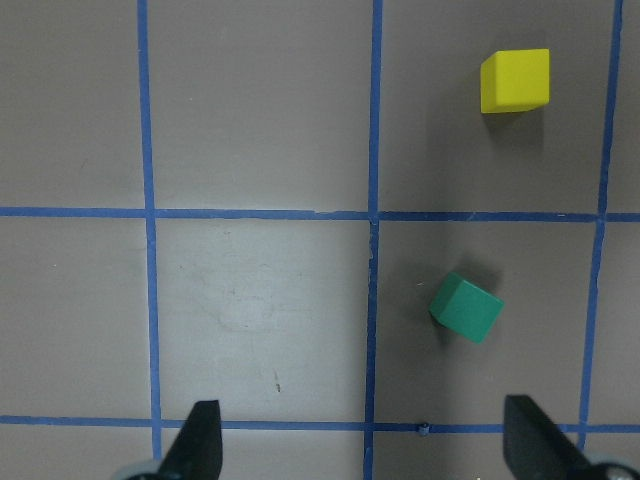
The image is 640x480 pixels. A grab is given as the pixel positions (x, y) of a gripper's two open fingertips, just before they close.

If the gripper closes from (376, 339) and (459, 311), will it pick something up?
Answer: No

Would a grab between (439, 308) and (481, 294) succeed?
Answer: No

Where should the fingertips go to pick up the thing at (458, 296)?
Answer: [[419, 317], [502, 285]]

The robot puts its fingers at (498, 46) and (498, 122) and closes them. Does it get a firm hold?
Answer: Yes

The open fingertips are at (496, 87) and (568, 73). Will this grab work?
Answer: No

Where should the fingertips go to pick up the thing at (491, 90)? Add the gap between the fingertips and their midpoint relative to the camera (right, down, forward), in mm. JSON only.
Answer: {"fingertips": [[501, 47], [512, 120]], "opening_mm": 71, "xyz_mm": [182, -155, 456]}

